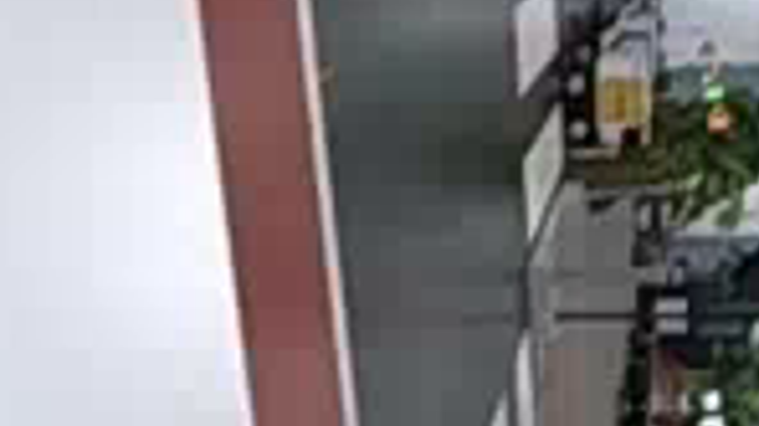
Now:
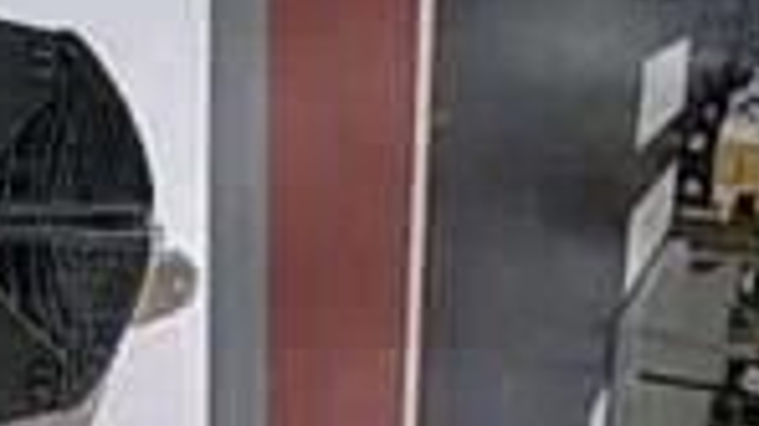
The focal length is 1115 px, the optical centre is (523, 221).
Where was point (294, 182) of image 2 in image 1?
hidden
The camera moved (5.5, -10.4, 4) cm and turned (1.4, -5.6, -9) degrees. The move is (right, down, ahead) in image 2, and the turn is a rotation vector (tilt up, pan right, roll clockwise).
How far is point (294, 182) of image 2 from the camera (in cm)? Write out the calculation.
Match in image 1: hidden, so can't triangulate
Depth ~ 242.7 cm
